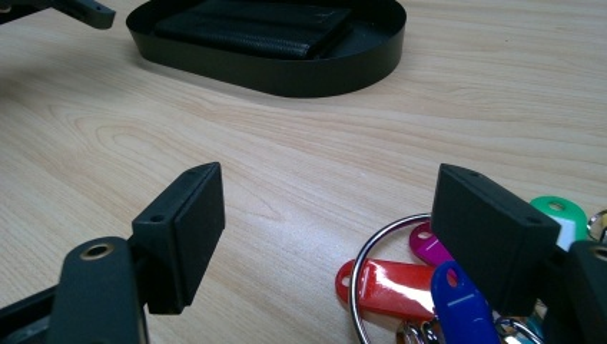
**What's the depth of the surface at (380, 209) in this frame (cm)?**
15.9

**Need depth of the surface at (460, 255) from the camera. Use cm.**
8.8

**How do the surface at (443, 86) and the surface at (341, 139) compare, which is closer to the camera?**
surface at (341, 139)

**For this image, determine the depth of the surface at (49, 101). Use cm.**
27.4

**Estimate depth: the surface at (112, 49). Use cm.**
34.3

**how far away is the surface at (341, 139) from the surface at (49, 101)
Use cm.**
26.4

